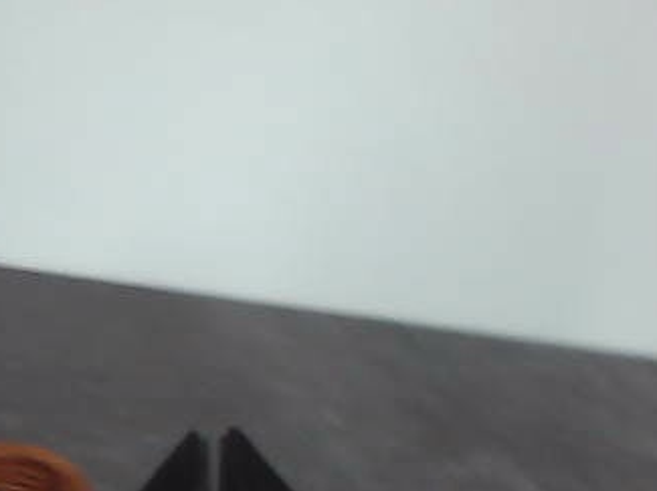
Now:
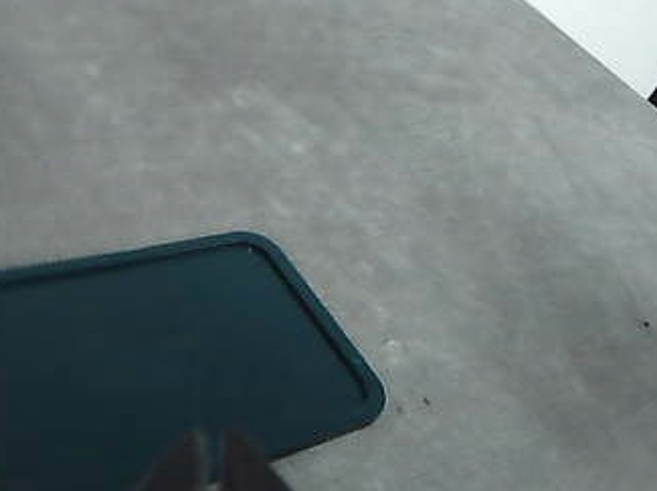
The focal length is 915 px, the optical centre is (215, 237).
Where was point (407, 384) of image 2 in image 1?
out of view
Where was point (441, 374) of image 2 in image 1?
out of view
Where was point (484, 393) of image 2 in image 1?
out of view
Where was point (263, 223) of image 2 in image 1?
out of view
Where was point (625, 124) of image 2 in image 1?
out of view
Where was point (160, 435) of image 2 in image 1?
out of view
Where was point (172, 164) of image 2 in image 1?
out of view
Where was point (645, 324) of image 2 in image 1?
out of view
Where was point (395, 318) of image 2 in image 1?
out of view
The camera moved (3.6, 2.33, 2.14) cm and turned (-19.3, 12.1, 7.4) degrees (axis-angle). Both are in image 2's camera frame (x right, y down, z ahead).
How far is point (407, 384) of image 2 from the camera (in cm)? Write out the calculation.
Match in image 1: out of view, so can't triangulate
Depth by eye ≈ 59.1 cm
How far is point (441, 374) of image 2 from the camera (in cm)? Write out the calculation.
Match in image 1: out of view, so can't triangulate
Depth by eye ≈ 60.9 cm
